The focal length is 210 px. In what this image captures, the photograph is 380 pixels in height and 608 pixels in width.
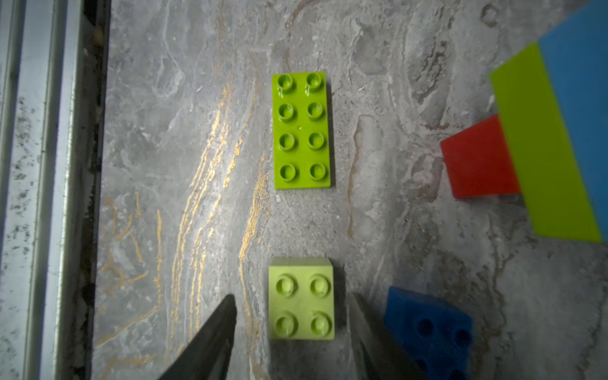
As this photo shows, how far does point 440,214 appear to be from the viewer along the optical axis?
12.2cm

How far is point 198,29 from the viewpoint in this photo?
0.456ft

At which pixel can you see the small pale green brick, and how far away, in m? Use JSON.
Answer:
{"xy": [301, 306], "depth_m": 0.104}

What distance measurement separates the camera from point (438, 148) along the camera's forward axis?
0.413 ft

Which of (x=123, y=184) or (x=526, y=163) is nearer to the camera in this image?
(x=526, y=163)

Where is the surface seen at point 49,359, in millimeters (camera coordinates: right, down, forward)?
(-138, 91, 120)

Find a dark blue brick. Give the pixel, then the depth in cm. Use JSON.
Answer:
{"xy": [431, 331], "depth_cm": 9.7}

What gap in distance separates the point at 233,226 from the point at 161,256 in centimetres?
4.6

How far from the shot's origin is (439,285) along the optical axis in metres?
0.12

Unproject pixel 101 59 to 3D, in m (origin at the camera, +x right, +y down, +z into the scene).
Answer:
(-0.133, -0.081, 0.146)

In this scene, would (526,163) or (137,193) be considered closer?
(526,163)

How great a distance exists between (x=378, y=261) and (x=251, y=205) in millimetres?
79

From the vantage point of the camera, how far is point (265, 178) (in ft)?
0.42

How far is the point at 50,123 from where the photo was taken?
13.8cm

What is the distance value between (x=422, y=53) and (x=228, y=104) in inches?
4.89

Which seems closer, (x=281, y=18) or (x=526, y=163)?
(x=526, y=163)

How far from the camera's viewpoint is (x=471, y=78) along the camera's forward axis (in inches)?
5.06

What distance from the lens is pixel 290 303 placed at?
104 mm

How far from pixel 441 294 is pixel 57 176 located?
23.9 centimetres
